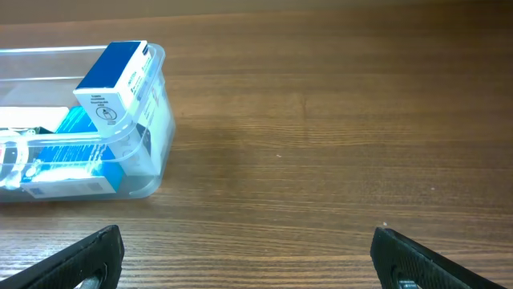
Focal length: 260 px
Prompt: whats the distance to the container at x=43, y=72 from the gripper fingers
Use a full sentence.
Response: The Euclidean distance from the gripper fingertips to the container at x=43, y=72 is 304 millimetres.

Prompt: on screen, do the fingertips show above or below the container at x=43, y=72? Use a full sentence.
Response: In the picture, the fingertips are below the container at x=43, y=72.

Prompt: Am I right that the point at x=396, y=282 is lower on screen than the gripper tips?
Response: Yes.

